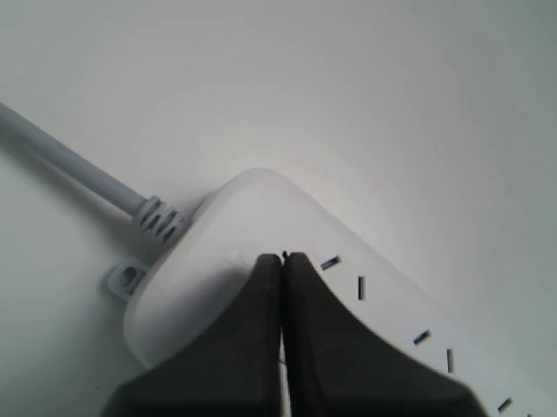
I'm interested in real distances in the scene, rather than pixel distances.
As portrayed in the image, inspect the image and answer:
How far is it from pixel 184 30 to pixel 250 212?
0.301 feet

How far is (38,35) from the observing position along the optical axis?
154 mm

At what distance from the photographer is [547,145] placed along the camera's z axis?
0.862ft

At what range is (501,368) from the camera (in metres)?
0.16

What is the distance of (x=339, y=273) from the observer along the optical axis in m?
0.14

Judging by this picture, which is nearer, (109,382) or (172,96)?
(109,382)

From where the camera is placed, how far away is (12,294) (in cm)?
13.1

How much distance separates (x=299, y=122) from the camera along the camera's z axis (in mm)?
191

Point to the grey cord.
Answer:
(70, 166)

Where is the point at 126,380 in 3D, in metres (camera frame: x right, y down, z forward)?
(-0.047, 0.060, 0.137)

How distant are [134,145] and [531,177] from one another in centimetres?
21.8

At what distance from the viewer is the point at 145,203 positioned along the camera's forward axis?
12.7cm

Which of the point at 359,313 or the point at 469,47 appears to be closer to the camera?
the point at 359,313

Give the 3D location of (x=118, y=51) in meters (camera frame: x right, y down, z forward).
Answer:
(-0.060, -0.053, 0.165)

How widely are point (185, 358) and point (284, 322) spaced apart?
40mm

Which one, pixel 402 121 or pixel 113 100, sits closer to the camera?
pixel 113 100

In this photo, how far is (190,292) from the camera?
11.9 centimetres

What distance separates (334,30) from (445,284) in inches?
5.27
